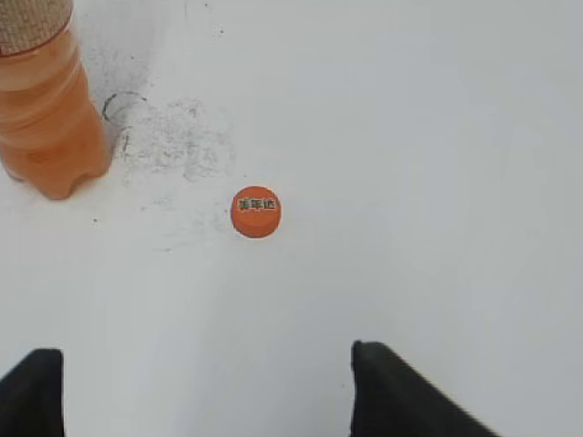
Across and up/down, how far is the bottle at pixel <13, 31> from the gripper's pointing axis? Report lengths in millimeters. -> Move 77mm left and 54mm up.
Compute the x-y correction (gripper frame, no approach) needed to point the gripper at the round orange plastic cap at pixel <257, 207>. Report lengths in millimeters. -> The gripper should go 31mm right and 44mm down.
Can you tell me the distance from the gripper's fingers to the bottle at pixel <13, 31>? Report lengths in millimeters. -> I'd put it at 201mm.
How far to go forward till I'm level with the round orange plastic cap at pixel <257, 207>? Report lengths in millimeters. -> Roughly 237mm ahead of the tips.
